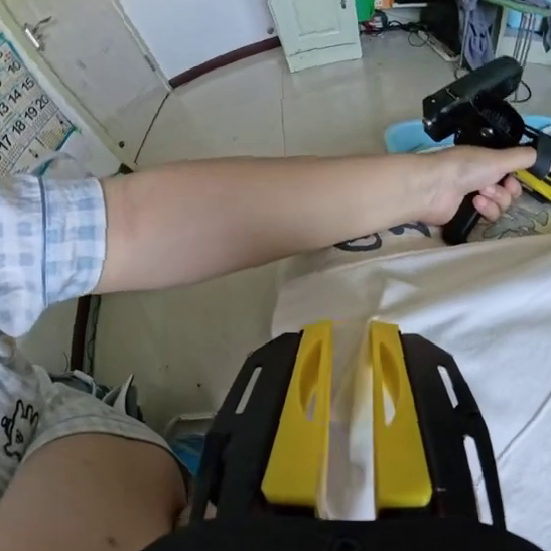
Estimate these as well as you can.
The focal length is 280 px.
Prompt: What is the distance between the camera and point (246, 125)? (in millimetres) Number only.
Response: 1699

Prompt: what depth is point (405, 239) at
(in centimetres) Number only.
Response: 28.6

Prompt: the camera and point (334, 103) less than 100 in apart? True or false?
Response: True.

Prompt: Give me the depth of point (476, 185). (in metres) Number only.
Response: 0.226

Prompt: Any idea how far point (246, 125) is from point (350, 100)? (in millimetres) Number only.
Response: 627

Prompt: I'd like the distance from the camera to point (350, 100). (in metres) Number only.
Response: 1.485

